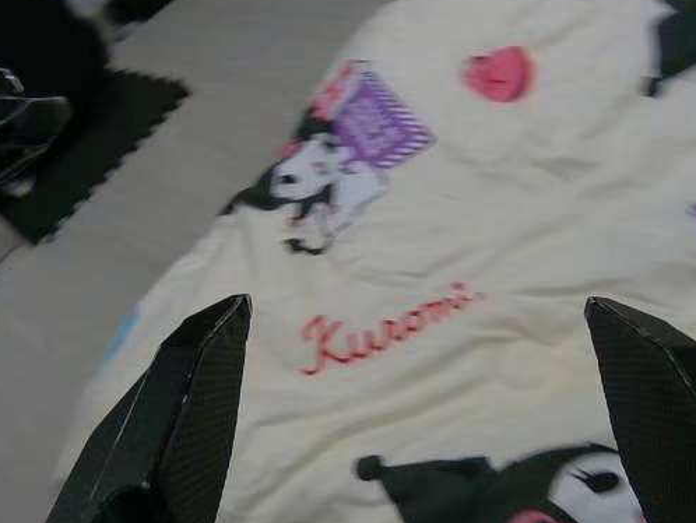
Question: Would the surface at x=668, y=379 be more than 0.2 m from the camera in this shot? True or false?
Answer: false

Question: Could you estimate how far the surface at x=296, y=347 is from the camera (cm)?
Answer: Approximately 45.2 cm.

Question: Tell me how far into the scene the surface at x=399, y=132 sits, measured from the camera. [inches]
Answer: 21.5 in.

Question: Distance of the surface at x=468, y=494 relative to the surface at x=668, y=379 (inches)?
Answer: About 11.5 in, straight-line.

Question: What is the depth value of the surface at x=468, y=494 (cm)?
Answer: I'd say 34.6 cm.

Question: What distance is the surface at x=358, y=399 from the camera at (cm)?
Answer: The surface at x=358, y=399 sits about 41.5 cm away.

